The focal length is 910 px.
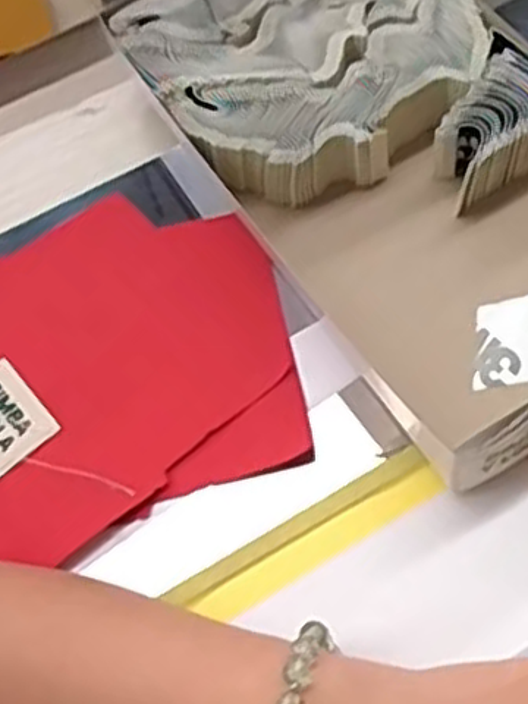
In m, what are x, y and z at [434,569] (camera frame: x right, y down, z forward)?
(0.069, 0.089, 0.361)

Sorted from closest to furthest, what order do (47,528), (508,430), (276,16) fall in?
(508,430) < (47,528) < (276,16)

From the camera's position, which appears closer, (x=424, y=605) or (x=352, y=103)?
(x=424, y=605)

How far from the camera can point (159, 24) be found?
0.488m

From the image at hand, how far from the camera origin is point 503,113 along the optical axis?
1.391 ft

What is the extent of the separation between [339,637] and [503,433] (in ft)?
0.338

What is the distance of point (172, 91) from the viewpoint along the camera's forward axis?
45.6 centimetres

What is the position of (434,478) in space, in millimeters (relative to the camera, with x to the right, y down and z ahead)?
(72, 53, 375)

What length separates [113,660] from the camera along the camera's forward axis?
30.8cm

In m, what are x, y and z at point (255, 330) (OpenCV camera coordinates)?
(-0.003, -0.010, 0.420)

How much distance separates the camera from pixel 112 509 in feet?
1.263

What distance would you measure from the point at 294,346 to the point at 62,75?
247mm

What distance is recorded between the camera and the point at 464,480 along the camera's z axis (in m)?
0.360

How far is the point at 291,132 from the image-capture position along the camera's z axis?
434mm

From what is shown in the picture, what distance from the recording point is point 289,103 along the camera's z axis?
1.457ft

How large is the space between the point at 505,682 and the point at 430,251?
0.203 meters

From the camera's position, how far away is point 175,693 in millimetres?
303

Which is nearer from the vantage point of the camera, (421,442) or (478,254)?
(421,442)

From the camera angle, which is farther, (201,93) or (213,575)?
(201,93)

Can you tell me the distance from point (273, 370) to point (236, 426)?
0.031 meters

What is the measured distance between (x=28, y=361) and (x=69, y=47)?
0.218 metres

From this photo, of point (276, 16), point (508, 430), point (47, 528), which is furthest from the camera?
point (276, 16)

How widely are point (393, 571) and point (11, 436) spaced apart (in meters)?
0.178
